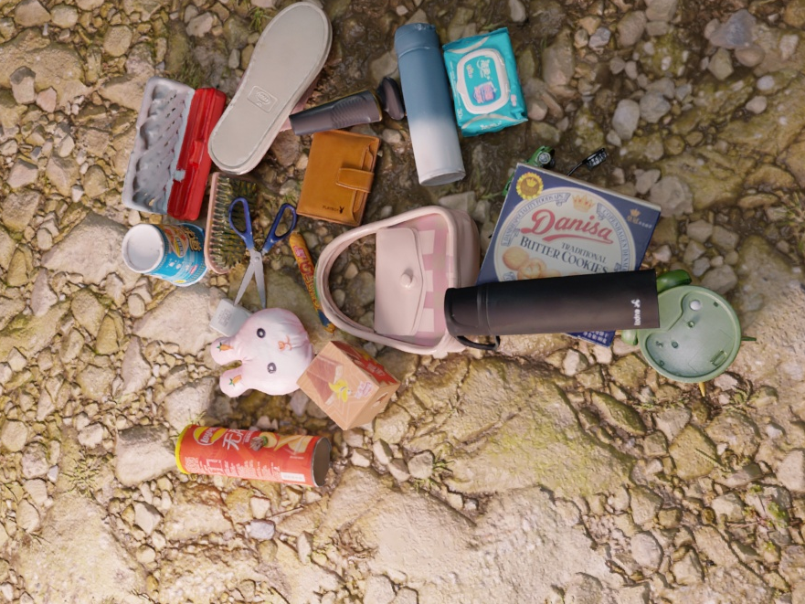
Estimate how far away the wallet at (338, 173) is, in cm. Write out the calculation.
Opposite edges: (349, 131), (328, 221)
Actual size across the view ≈ 13.1 cm
Size in the image = √((349 − 328)² + (221 − 131)²) = 92 px
Focal length ≈ 840 px
Distance from the camera = focal length × actual size ÷ size in the image = 840 × 13.1 ÷ 92 = 119.6 cm
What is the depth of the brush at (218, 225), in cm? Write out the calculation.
Opposite edges: (235, 175), (223, 273)
Actual size across the view ≈ 14.5 cm
Size in the image = √((235 − 223)² + (273 − 175)²) = 99 px
Distance from the camera = focal length × actual size ÷ size in the image = 840 × 14.5 ÷ 99 = 123.0 cm
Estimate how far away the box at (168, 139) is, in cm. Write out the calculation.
Opposite edges: (183, 83), (152, 213)
Actual size across the view ≈ 19.6 cm
Size in the image = √((183 − 152)² + (213 − 83)²) = 134 px
Distance from the camera = focal length × actual size ÷ size in the image = 840 × 19.6 ÷ 134 = 122.9 cm
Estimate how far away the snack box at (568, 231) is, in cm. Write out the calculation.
Opposite edges: (496, 222), (657, 222)
Actual size across the view ≈ 19.7 cm
Size in the image = 657 − 496 = 161 px
Distance from the camera = focal length × actual size ÷ size in the image = 840 × 19.7 ÷ 161 = 102.8 cm
